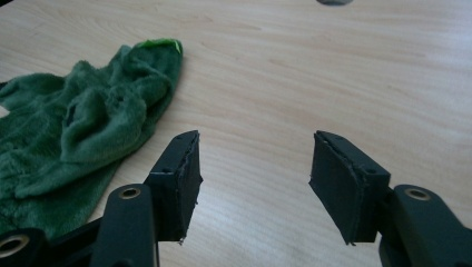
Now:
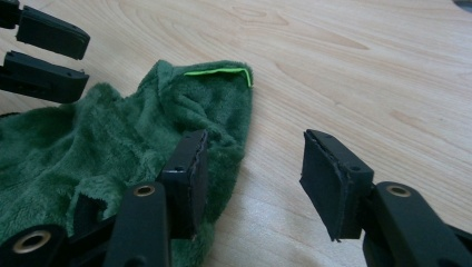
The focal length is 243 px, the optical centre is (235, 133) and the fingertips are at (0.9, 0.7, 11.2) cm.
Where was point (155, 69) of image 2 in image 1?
[120, 51]
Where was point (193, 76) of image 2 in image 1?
[142, 46]
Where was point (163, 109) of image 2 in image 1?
[125, 71]
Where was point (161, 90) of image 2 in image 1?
[123, 58]
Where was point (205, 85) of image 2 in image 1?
[149, 50]
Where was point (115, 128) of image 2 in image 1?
[93, 82]
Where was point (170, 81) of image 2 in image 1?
[128, 53]
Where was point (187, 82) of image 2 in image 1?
[138, 50]
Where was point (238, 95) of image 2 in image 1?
[171, 55]
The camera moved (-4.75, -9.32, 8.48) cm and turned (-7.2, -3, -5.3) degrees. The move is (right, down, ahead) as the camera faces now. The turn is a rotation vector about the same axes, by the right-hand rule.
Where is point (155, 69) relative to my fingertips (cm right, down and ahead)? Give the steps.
Match in image 1: (120, 51)
Lens distortion: small
Without the rotation = (120, 51) rotated by (7.2, 3, 5.3) degrees = (139, 7)
Disparity in y = 7 - 69 = -62 px
Pixels from centre = 7 - 133 = -126 px
Depth = (focal length · move down - pixels from centre · move ahead) / disparity = (243 · (-9.32) - (-126) · 8.48) / (-62) = (-2264.76 - (-1068.48)) / (-62) = -1196.28 / (-62) = 19.3 cm
Right of the camera = (x - centre x) · depth / focal length = (155 - 235) · 19.3 / 243 = -6.4 cm
Down from the camera = (y - centre y) · depth / focal length = (69 - 133) · 19.3 / 243 = -5.1 cm
Offset = (right, down, depth) - fingertips = (-6.4, -5.1, 19.3) - (0.9, 0.7, 11.2) = (-7.3, -5.8, 8.1) cm
If I closed now, would that point be between the fingertips? no
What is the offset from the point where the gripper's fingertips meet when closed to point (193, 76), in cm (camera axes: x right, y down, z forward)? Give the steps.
Match in image 1: (142, 46)
Lens distortion: small
Without the rotation = (142, 46) rotated by (7.2, 3, 5.3) degrees = (162, 4)
Disparity in y = 4 - 76 = -72 px
Pixels from centre = 4 - 133 = -129 px
Depth = (focal length · move down - pixels from centre · move ahead) / disparity = (243 · (-9.32) - (-129) · 8.48) / (-72) = (-2264.76 - (-1093.92)) / (-72) = -1170.84 / (-72) = 16.3 cm
Right of the camera = (x - centre x) · depth / focal length = (193 - 235) · 16.3 / 243 = -2.8 cm
Down from the camera = (y - centre y) · depth / focal length = (76 - 133) · 16.3 / 243 = -3.8 cm
Offset = (right, down, depth) - fingertips = (-2.8, -3.8, 16.3) - (0.9, 0.7, 11.2) = (-3.7, -4.5, 5.1) cm
If I closed now, would that point be between the fingertips? no
